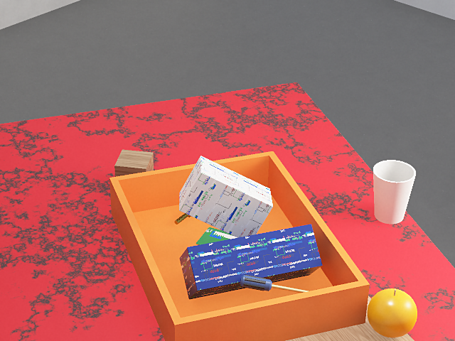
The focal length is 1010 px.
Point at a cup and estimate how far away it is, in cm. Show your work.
Position in the image: (392, 190)
Opposite edges: (394, 160), (394, 223)
Size in pixels = 223 - 160 = 63 px
True size: about 10.9 cm
Depth = focal length * true size / size in pixels = 1010 * 10.9 / 63 = 174.7 cm
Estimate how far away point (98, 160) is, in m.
1.916
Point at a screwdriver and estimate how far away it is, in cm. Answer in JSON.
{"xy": [263, 284], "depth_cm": 150.8}
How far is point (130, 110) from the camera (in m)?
2.086
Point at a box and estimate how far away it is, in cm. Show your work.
Position in the image: (225, 199)
Opposite edges: (186, 181), (264, 218)
Size in pixels = sqrt((264 - 186)^2 + (218 - 181)^2) = 86 px
True size: about 13.8 cm
Depth = focal length * true size / size in pixels = 1010 * 13.8 / 86 = 162.1 cm
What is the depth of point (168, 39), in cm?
448.2
